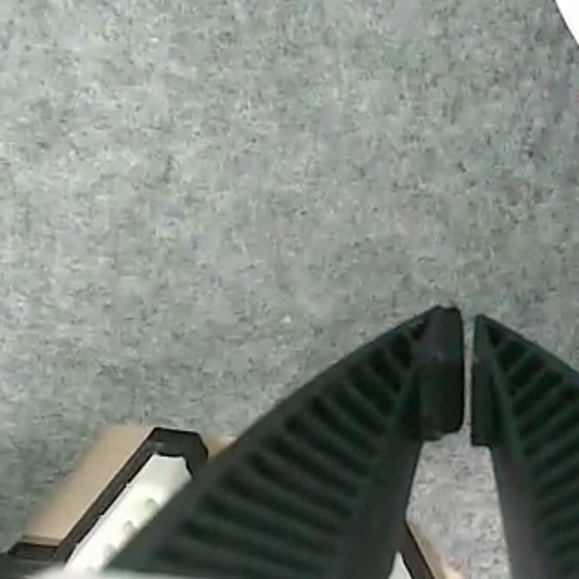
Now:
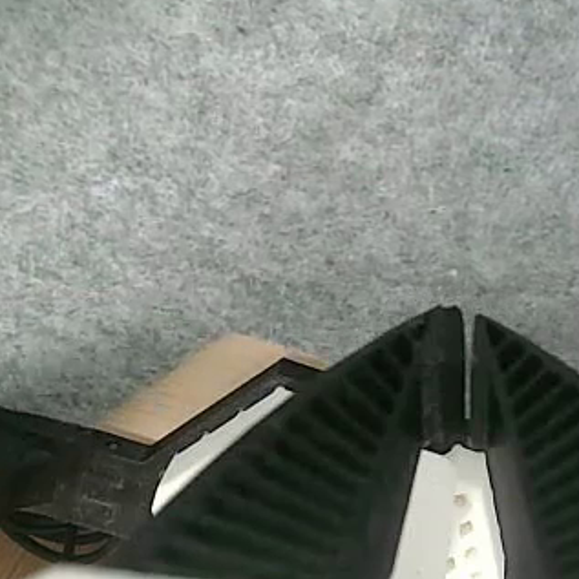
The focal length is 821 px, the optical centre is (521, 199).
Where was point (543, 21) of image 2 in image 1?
[290, 75]
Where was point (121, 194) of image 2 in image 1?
out of view
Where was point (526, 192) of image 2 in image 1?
[326, 229]
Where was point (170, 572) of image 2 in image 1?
on the gripper
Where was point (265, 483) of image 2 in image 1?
on the gripper
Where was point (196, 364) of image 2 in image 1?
[86, 465]
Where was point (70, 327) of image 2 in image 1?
out of view
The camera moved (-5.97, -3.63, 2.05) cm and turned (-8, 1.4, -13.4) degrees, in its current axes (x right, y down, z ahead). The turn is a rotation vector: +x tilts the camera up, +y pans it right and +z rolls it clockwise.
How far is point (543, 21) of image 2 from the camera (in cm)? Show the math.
In image 1: (290, 75)
Lens distortion: small
Without the rotation = (290, 75) rotated by (8, -1.4, 13.4) degrees = (310, -101)
Shift in x = 310 - 543 = -233 px
Pixels from centre = 310 - 521 = -211 px
Depth = (focal length × move right - pixels from centre × move ahead) / shift = (821 × (-5.97) - (-211) × 2.05) / (-233) = (-4901.37 - (-432.55)) / (-233) = -4468.82 / (-233) = 19.2 cm
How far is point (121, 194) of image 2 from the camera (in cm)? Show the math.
In image 1: out of view, so can't triangulate
Estimated depth ≈ 21.8 cm
